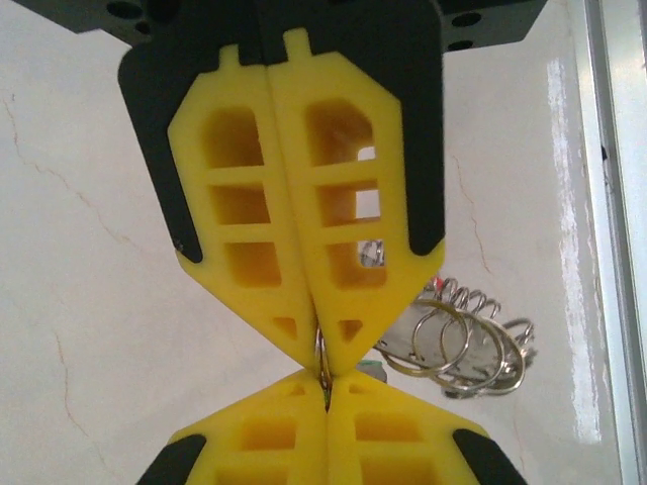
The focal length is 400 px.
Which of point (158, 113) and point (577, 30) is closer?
point (158, 113)

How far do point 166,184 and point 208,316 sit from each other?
0.255 m

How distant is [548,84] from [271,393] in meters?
0.278

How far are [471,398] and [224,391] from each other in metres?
0.178

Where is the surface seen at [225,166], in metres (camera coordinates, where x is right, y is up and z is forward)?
(-0.018, 0.014, 0.071)

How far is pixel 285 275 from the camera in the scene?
74 mm

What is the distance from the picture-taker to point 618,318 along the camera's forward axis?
24.3 cm

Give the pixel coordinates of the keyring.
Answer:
[322,366]

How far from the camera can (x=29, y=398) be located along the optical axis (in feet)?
1.133

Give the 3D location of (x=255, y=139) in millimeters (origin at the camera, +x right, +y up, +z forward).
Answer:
(-13, 19, 73)

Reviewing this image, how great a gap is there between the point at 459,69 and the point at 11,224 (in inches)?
16.06

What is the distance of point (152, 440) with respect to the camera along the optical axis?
31.4cm

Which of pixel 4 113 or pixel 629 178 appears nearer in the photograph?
pixel 629 178

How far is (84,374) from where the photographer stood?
0.334 m

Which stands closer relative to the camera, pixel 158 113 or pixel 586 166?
pixel 158 113

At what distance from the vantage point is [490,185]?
26.6 centimetres

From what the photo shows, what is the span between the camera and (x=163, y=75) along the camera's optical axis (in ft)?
0.208

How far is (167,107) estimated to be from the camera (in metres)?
0.065
